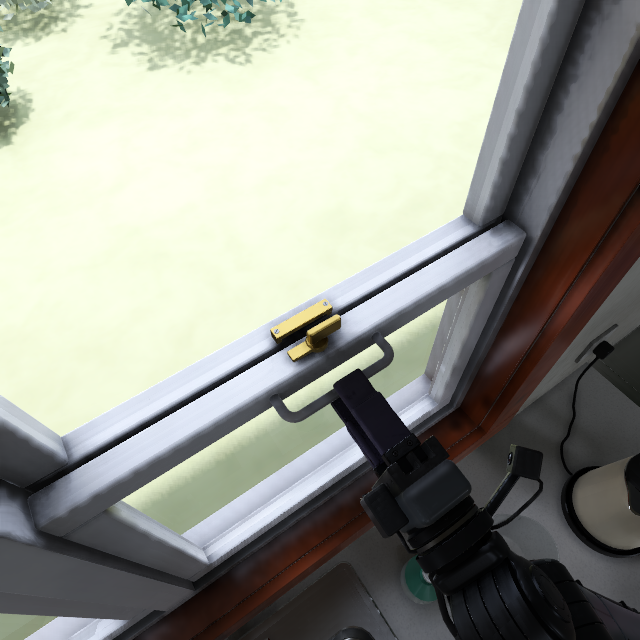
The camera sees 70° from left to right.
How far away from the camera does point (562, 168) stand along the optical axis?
17.19 inches

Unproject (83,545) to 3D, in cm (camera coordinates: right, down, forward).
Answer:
(-22.2, 21.2, 42.8)

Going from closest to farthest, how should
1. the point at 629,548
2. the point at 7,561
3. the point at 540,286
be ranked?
1. the point at 7,561
2. the point at 540,286
3. the point at 629,548

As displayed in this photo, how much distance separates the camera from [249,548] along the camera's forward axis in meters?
0.758

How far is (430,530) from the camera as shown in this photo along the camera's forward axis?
1.146 feet

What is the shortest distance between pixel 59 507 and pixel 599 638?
434 millimetres

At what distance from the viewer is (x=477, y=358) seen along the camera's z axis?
72.8cm

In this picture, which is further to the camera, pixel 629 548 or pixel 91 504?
pixel 629 548

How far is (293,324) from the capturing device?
435 millimetres

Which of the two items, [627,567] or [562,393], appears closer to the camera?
[627,567]

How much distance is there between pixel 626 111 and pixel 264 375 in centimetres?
38.2

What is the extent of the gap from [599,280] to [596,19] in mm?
258

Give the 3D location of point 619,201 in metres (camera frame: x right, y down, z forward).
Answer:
(0.277, -0.110, 0.423)

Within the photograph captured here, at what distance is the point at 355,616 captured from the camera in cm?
89.3

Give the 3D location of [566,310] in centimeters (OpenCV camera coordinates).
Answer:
(29.9, -1.2, 55.3)

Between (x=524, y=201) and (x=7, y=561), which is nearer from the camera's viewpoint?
(x=7, y=561)

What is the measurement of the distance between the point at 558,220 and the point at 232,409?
39.1cm

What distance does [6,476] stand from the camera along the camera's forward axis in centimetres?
34.7

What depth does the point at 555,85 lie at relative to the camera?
1.322ft

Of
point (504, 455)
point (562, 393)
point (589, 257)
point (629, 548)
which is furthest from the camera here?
point (562, 393)

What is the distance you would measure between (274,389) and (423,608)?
736 millimetres

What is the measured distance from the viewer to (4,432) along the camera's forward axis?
1.029 ft

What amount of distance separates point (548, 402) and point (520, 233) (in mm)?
769
